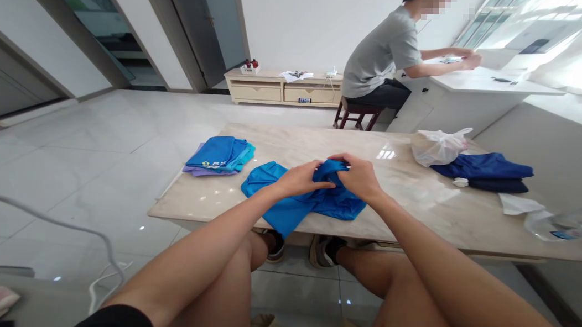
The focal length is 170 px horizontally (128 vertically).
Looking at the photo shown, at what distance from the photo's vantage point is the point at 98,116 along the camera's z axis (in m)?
1.880

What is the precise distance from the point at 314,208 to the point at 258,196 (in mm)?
278

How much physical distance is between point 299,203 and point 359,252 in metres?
0.251

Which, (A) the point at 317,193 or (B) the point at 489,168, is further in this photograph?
(B) the point at 489,168

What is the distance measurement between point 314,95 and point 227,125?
1.380 m

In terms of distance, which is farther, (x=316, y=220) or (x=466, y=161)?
(x=466, y=161)

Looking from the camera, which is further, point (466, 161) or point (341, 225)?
point (466, 161)

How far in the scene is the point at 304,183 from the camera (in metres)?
0.370

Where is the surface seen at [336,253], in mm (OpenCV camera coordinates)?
(162, 428, 636)

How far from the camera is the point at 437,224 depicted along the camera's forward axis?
0.548 m

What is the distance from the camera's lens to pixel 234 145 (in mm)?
727

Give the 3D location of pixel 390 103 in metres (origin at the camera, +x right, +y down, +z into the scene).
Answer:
(0.699, -0.558, 1.195)

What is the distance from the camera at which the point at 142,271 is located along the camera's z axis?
0.705ft

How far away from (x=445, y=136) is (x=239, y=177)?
84.0 cm

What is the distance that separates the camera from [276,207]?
529mm

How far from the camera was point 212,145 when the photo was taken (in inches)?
28.08

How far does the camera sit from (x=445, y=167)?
69.9 centimetres

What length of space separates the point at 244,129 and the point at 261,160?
328 millimetres

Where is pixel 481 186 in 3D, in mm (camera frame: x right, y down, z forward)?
(697, 110, 643)

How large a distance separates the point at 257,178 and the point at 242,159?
13.0 centimetres

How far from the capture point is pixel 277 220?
0.513 m
